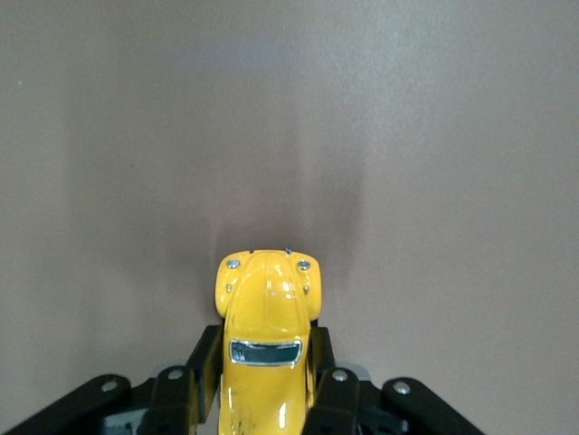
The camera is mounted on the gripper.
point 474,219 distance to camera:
17 centimeters
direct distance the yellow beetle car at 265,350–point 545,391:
15 centimeters
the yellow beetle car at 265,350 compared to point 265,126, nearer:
The yellow beetle car at 265,350
